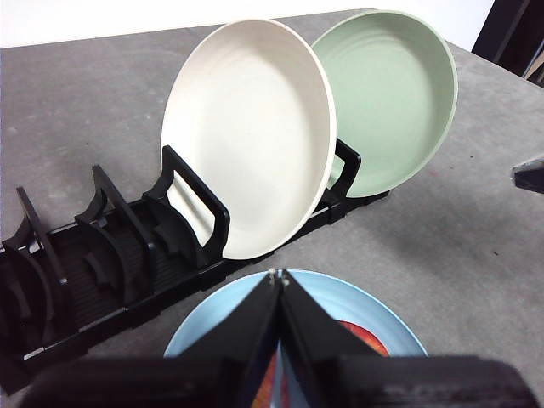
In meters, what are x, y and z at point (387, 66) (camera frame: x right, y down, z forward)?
(0.117, -0.149, 0.419)

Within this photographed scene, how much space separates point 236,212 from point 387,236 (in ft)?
0.57

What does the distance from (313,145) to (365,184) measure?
0.445ft

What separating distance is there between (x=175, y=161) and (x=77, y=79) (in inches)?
12.76

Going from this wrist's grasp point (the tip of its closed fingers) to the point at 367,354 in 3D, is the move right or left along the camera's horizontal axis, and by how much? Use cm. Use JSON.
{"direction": "right", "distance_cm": 1.8}

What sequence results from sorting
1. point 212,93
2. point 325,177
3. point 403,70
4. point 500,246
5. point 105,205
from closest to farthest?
point 325,177 < point 105,205 < point 212,93 < point 403,70 < point 500,246

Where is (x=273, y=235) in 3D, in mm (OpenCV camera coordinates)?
(-4, 25, 317)

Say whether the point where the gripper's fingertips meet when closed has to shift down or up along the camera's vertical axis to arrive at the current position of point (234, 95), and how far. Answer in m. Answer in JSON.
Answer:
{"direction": "up", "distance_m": 0.128}

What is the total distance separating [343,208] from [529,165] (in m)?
0.19

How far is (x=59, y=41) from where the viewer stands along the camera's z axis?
0.64 metres

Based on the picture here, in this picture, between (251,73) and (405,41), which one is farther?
(405,41)

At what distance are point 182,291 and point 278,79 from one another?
0.645 ft

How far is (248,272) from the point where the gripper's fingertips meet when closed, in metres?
0.23

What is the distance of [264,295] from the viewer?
107mm

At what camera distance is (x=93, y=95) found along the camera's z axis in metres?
0.54

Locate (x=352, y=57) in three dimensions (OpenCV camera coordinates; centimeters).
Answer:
(8.4, -16.8, 44.1)

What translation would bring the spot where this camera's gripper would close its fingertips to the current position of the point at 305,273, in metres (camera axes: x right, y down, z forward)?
(0.023, 0.032, 0.195)

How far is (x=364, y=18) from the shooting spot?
412mm

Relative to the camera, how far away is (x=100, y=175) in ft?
1.05

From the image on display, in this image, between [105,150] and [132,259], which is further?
[105,150]

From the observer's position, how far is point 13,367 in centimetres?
24.9

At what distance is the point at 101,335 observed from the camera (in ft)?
0.95

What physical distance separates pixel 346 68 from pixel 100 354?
0.38 m

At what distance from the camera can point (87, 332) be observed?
28.0cm

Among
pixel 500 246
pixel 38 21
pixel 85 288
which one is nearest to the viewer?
pixel 85 288

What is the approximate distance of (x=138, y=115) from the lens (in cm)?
52.3

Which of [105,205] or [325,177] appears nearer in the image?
[325,177]
